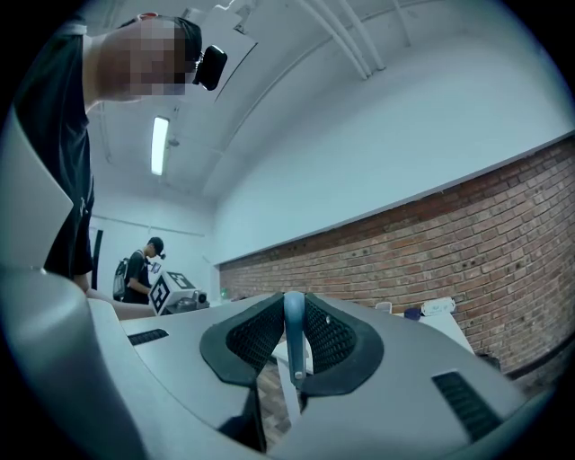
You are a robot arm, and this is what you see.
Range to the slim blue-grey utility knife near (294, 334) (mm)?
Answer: 97 millimeters
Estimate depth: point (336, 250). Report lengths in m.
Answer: 1.015 meters
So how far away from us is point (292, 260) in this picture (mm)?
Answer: 1316 millimeters
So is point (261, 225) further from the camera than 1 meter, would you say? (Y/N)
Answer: Y
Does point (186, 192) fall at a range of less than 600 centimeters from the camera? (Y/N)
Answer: Y
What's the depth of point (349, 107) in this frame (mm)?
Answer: 931 millimeters
